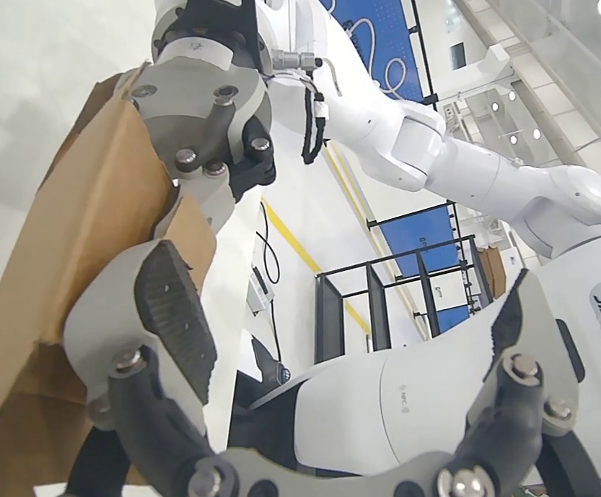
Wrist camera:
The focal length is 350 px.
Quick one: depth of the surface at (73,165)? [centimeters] approx. 11.4 cm
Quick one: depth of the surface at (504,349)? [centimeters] approx. 8.3 cm
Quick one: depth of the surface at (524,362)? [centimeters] approx. 7.7 cm
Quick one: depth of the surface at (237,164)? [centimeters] approx. 15.7 cm
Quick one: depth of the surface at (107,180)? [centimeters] approx. 10.6 cm
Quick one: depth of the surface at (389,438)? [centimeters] approx. 47.2 cm
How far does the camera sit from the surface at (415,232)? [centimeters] approx. 381.6 cm
